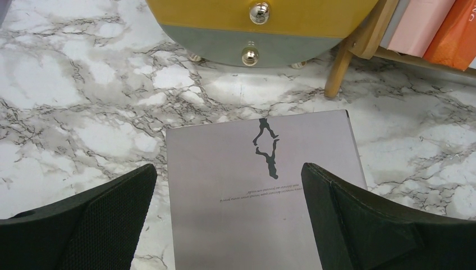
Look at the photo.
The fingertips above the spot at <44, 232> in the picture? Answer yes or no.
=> Yes.
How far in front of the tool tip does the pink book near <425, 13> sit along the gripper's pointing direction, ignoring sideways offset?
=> 13.7 cm.
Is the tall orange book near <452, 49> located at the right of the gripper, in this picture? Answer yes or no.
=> Yes.
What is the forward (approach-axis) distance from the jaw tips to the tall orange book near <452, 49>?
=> 11.5 cm.
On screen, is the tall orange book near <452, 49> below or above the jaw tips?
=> Above.
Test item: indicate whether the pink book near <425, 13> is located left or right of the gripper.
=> Right.
